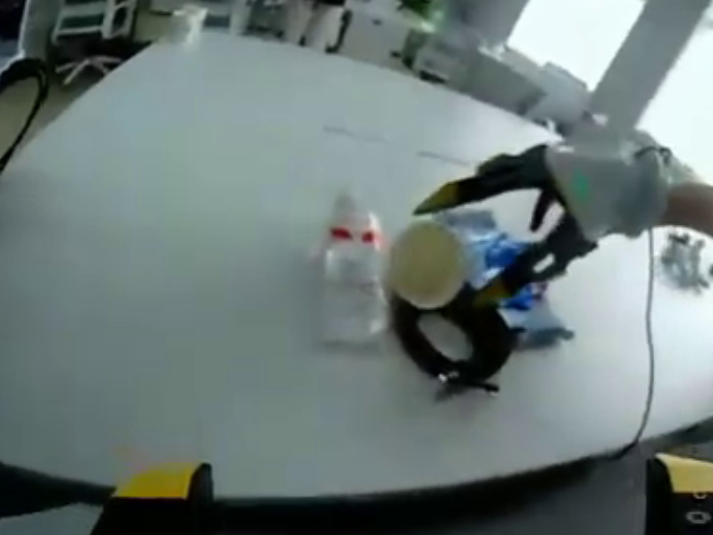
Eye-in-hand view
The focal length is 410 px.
Distance of the point at (211, 463) from the lens? Answer in cm.
22.5
is the point at (117, 113) more distant from the lens than the point at (274, 279)
yes
What distance is the point at (100, 270) from the camera at? Answer in cm.
30.7
How far does the point at (352, 184) lie from the point of view of this shot? Answer in cm.
53.3
depth from camera for the point at (280, 192)
Answer in cm.
47.2
